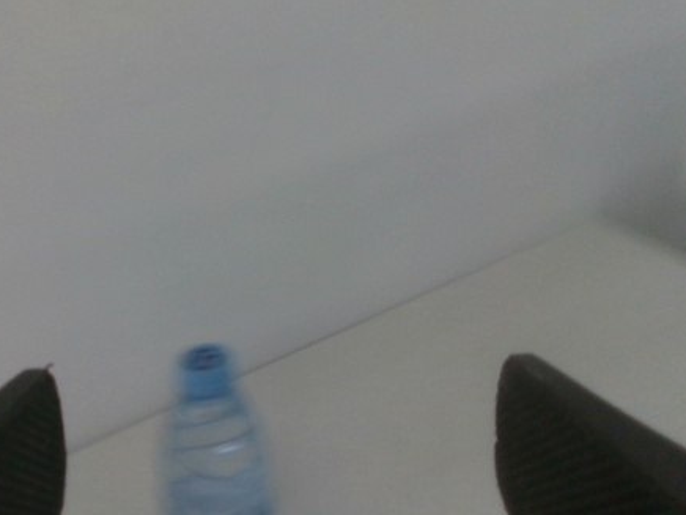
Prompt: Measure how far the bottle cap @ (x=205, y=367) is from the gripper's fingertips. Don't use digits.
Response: twenty-seven centimetres

